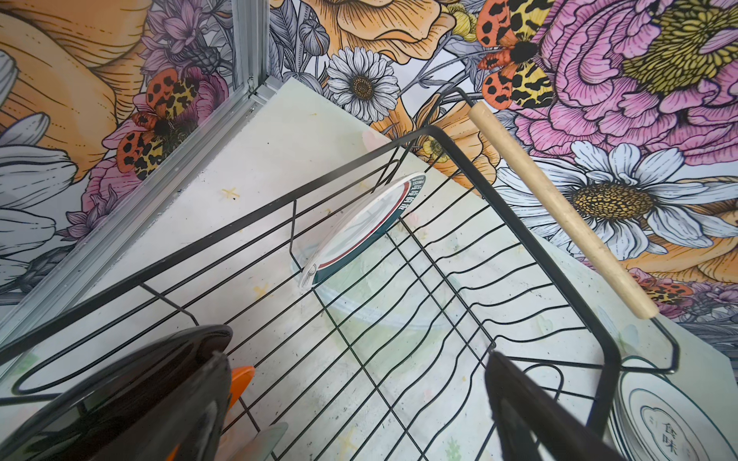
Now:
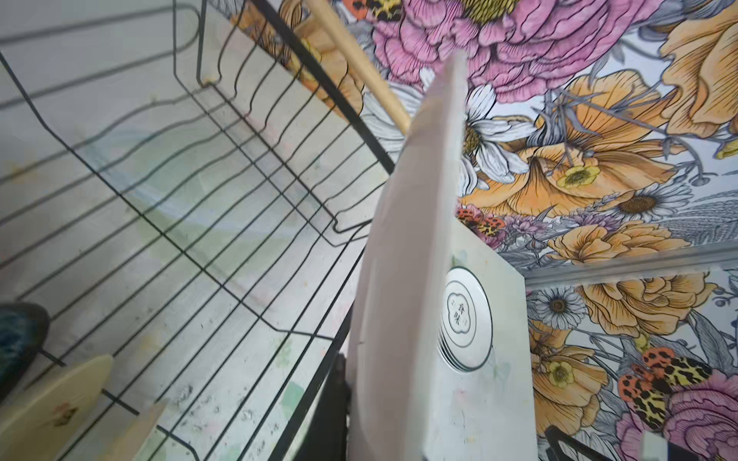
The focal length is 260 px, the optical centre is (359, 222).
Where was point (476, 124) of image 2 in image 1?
[649, 188]
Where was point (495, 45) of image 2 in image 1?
[685, 110]
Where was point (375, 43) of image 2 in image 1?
[517, 126]
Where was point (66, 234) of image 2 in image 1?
[290, 339]
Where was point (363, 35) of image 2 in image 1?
[504, 121]
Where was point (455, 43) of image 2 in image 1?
[624, 115]
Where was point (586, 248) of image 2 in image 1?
out of view
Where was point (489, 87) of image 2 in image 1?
[674, 151]
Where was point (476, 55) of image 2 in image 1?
[654, 122]
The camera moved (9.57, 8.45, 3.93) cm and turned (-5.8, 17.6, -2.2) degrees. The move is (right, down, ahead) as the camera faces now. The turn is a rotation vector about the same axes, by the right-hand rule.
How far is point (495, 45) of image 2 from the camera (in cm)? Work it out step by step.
In image 1: (685, 110)
Lens distortion: small, but non-square pixels can throw off triangulation
Depth by eye: about 36.3 cm
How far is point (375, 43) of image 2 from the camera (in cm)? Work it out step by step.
In image 1: (517, 126)
Lens distortion: small, but non-square pixels can throw off triangulation
Depth by eye: about 39.8 cm
